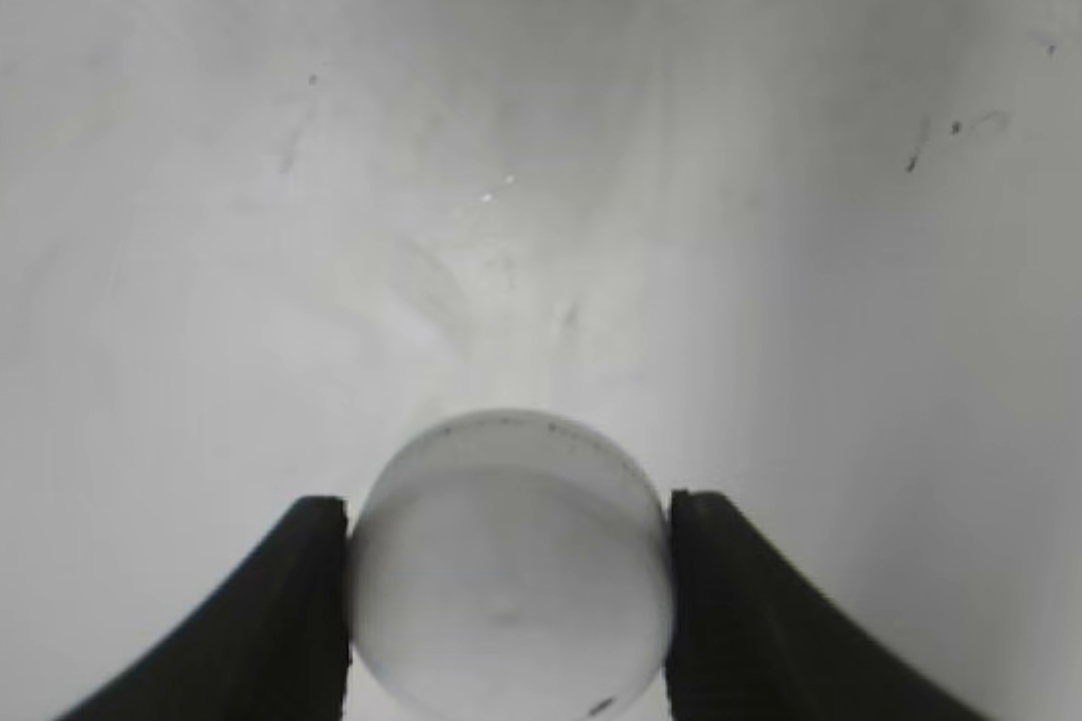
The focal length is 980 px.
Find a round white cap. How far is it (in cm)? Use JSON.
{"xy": [511, 598], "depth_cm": 11.1}
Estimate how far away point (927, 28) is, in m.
0.175
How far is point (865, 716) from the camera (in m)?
0.073
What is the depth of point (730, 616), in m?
0.091
